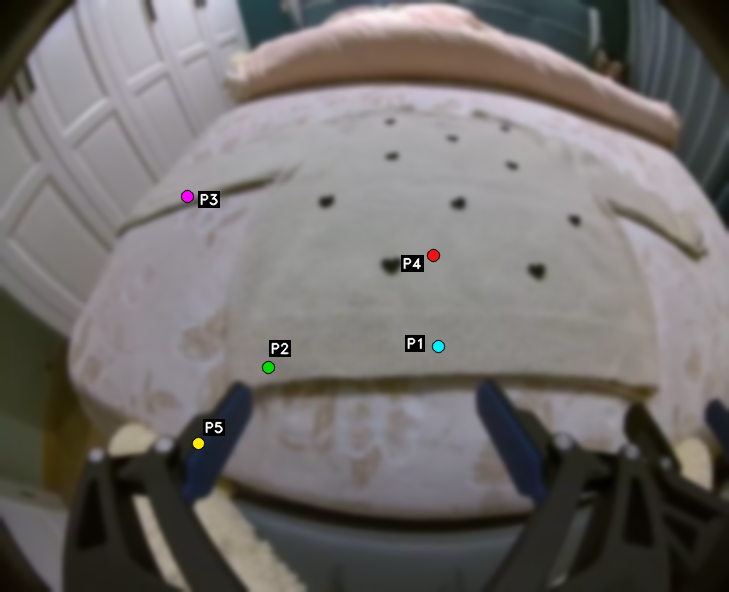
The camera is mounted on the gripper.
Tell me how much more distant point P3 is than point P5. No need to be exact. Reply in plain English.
Point P3 is more remote from the camera than point P5 by 330mm.
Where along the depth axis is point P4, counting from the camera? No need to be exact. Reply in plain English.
Relative to the camera, point P4 sits at a depth of 281mm.
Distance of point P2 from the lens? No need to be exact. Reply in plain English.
From the viewpoint of this photo, point P2 is 234mm away.
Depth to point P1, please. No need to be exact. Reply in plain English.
The camera sees point P1 at a depth of 232mm.
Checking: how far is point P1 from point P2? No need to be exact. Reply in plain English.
From point P1 to point P2 it is 149mm.
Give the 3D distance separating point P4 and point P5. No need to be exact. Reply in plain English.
Measured in 3D, the distance from point P4 to point P5 is 263mm.
